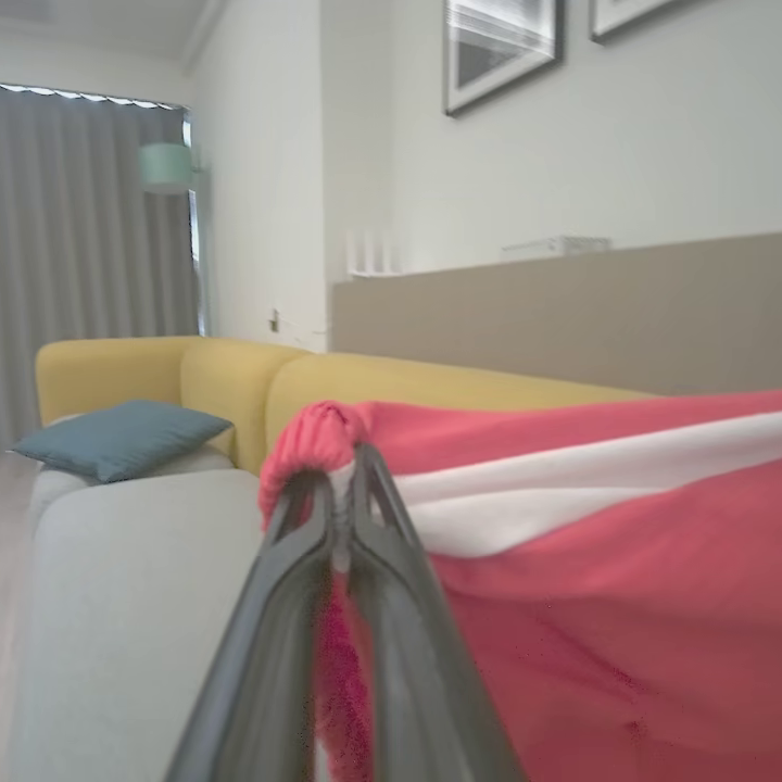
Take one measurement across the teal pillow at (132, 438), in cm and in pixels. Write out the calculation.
Real size ≈ 49.6 cm
Edge pixels: (46, 464), (211, 416)
Apparent size = √((211 − 46)² + (464 − 416)²) = 172 px
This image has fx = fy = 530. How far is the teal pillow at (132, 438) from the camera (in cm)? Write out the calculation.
Distance = focal length × real size ÷ apparent size = 530 × 49.6 ÷ 172 = 152.8 cm
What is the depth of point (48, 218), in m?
3.127
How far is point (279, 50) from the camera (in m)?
2.000
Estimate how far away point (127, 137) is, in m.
3.264
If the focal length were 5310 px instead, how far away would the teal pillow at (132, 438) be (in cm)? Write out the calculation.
Distance = focal length × real size ÷ apparent size = 5310 × 49.6 ÷ 172 = 1531.3 cm
